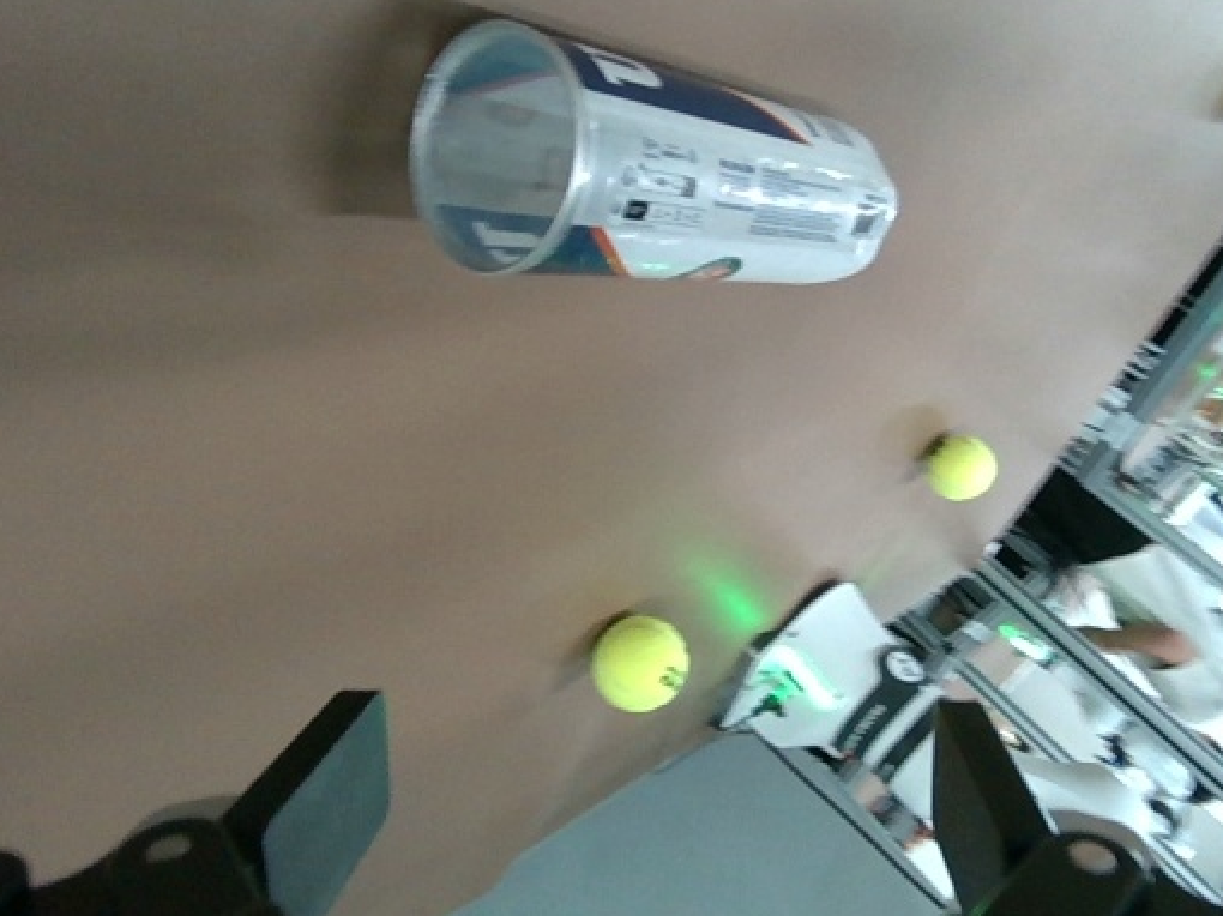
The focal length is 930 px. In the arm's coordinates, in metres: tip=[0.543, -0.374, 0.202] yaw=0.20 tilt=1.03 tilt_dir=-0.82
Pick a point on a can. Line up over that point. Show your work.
Can: at (672, 207)
Going straight down, the gripper lands at: (189, 189)
Error right in the image ≈ 0.119 m
Error up in the image ≈ -0.032 m
Image right, in the arm's axes = (cos(yaw), sin(yaw)) = (cos(0.20), sin(0.20)) = (0.980, 0.199)
Image up, in the arm's axes = (-sin(yaw), cos(yaw)) = (-0.199, 0.980)
Move = error right * image right + error up * image up = 0.119 * (0.980, 0.199) + (-0.032) * (-0.199, 0.980) = (0.123, -0.008) m
Goal = tip + move = (0.543, -0.374) + (0.123, -0.008) = (0.666, -0.382) m
Length of the move = sqrt(0.123^2 + (-0.008)^2) = 0.123 m
Lined up already (within 0.02 m)? 0.123 >= 0.02, so no
